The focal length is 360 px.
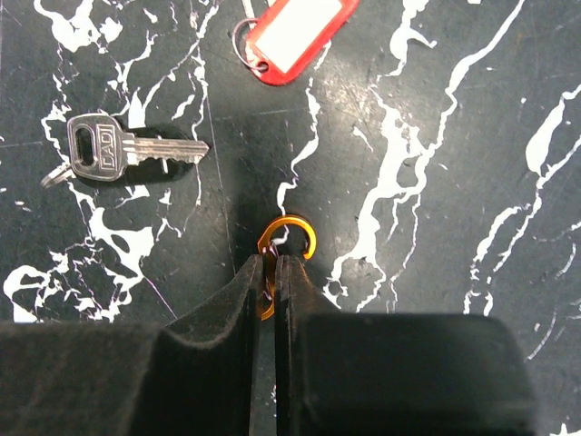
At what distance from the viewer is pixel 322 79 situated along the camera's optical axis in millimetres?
133

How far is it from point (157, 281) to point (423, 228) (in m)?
0.117

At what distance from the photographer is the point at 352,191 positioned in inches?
5.72

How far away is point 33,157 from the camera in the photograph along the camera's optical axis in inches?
5.50

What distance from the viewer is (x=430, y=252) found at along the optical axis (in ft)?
0.505

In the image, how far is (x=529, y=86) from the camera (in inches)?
5.28

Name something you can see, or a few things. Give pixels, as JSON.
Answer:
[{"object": "keyring", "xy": [292, 238]}]

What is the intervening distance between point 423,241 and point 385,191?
0.093 feet

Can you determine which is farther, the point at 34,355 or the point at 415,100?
the point at 415,100

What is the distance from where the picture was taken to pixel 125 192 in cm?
14.4

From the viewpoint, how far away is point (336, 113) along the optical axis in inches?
5.37

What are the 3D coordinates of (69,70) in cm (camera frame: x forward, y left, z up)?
(13.1, 8.2, 5.6)

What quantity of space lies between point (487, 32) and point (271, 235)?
11.2 cm

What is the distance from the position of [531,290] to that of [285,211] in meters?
0.117

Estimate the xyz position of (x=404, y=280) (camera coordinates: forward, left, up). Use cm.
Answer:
(15.7, -5.0, -2.6)

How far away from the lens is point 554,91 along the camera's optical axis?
0.135 metres

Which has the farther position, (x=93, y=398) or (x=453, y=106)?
(x=453, y=106)
